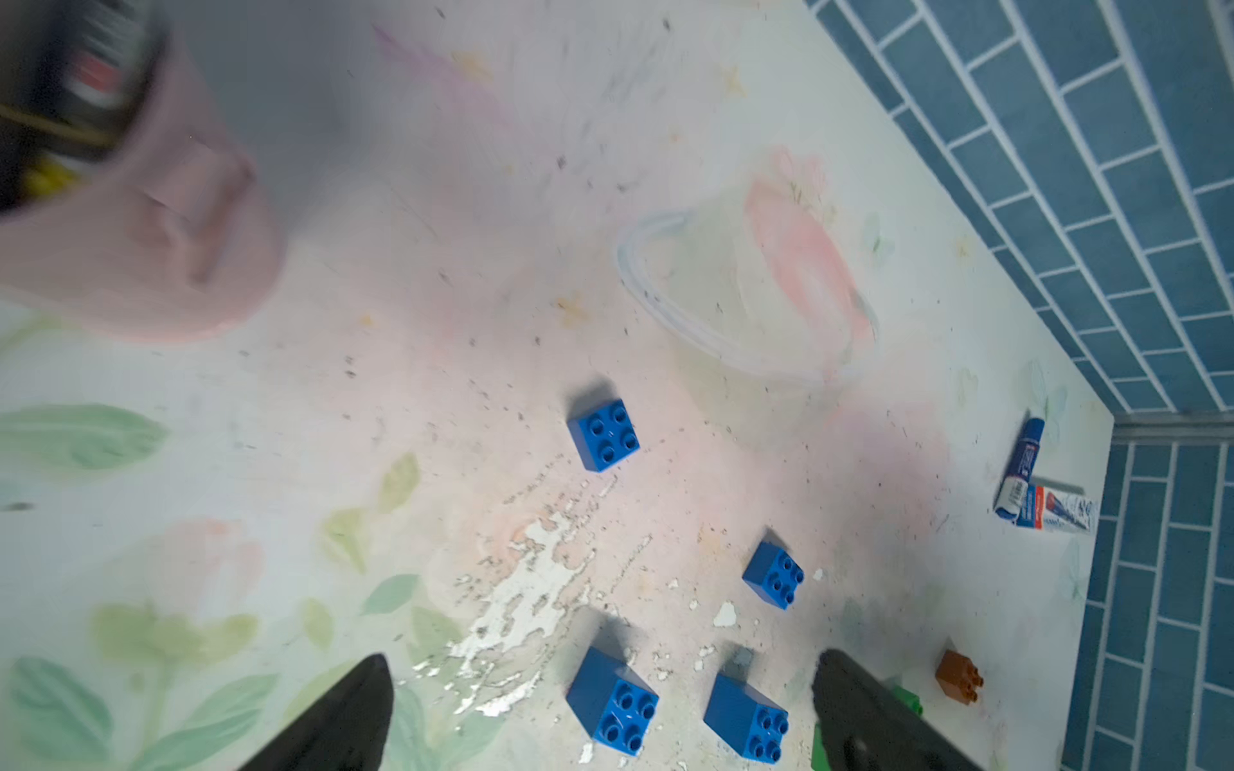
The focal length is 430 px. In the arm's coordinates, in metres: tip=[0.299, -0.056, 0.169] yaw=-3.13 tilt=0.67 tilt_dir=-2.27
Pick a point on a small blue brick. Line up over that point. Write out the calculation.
Small blue brick: pixel (610, 700)
Going straight down, the gripper lands at: (469, 518)
Error right in the picture ≈ 0.068 m
Error up in the picture ≈ -0.092 m
Picture right, in the arm's axes = (cos(yaw), sin(yaw)) = (cos(-3.13), sin(-3.13)) = (-1.000, -0.012)
Picture up, in the arm's axes = (-sin(yaw), cos(yaw)) = (0.012, -1.000)
Move = error right * picture right + error up * picture up = 0.068 * (-1.000, -0.012) + (-0.092) * (0.012, -1.000) = (-0.069, 0.091) m
New position = tip + move = (0.299, -0.056) + (-0.069, 0.091) = (0.230, 0.035) m
Distance to move = sqrt((-0.069)^2 + 0.091^2) = 0.114 m
Lined up to begin with (within 0.02 m)? 0.114 >= 0.02, so no
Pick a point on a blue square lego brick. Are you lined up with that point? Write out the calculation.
Blue square lego brick: pixel (601, 432)
Going straight down, the gripper lands at: (469, 518)
Error right in the picture ≈ 0.070 m
Error up in the picture ≈ 0.043 m
Picture right, in the arm's axes = (cos(yaw), sin(yaw)) = (cos(-3.13), sin(-3.13)) = (-1.000, -0.012)
Picture up, in the arm's axes = (-sin(yaw), cos(yaw)) = (0.012, -1.000)
Move = error right * picture right + error up * picture up = 0.070 * (-1.000, -0.012) + 0.043 * (0.012, -1.000) = (-0.069, -0.044) m
New position = tip + move = (0.299, -0.056) + (-0.069, -0.044) = (0.230, -0.100) m
Distance to move = sqrt((-0.069)^2 + (-0.044)^2) = 0.082 m
Lined up (within 0.02 m)? 0.082 >= 0.02, so no
